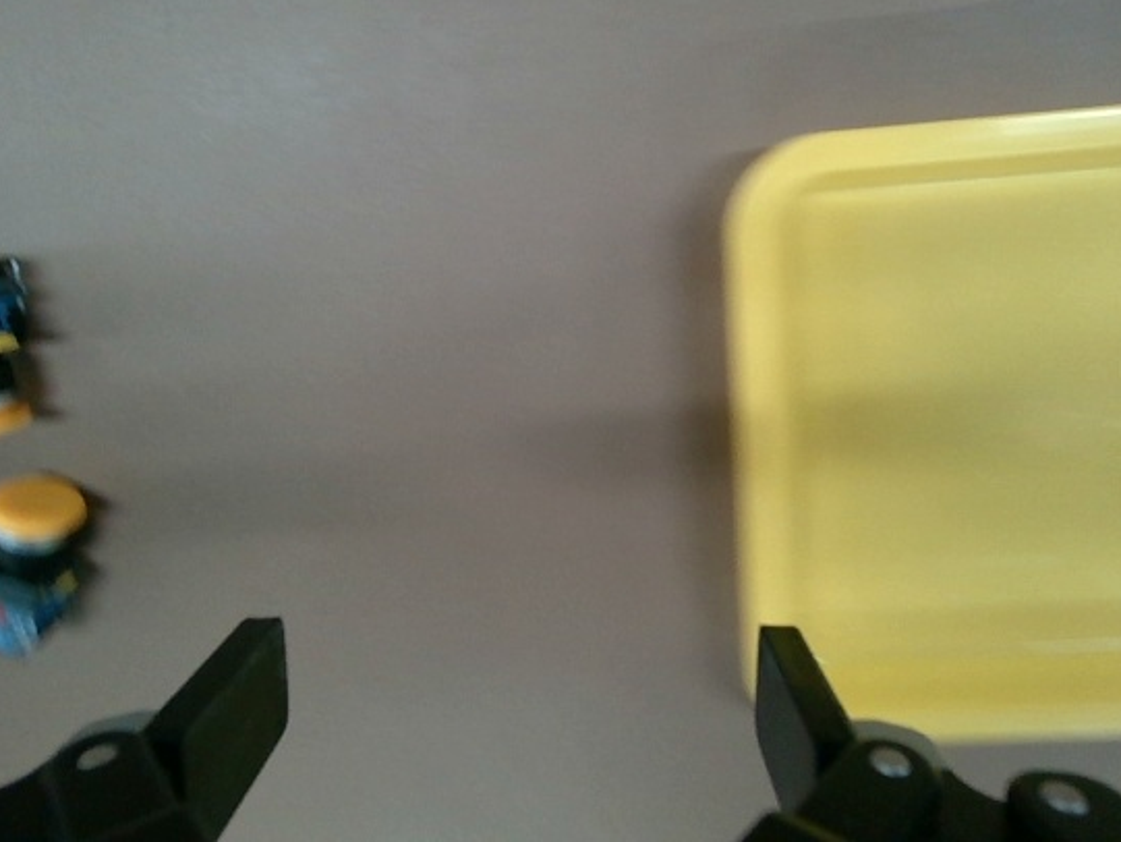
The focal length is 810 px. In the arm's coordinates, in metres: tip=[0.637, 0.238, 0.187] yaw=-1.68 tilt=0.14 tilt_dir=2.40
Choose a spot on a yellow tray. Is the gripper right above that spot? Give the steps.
Yellow tray: at (991, 428)
Where the gripper would land: (586, 386)
Error right in the image ≈ 0.174 m
Error up in the image ≈ -0.018 m
Image right, in the arm's axes = (cos(yaw), sin(yaw)) = (cos(-1.68), sin(-1.68)) = (-0.109, -0.994)
Image up, in the arm's axes = (-sin(yaw), cos(yaw)) = (0.994, -0.109)
Move = error right * image right + error up * image up = 0.174 * (-0.109, -0.994) + (-0.018) * (0.994, -0.109) = (-0.037, -0.171) m
Target = tip + move = (0.637, 0.238) + (-0.037, -0.171) = (0.600, 0.067) m
Distance to move = sqrt((-0.037)^2 + (-0.171)^2) = 0.175 m
Lined up (within 0.02 m)? 0.175 >= 0.02, so no
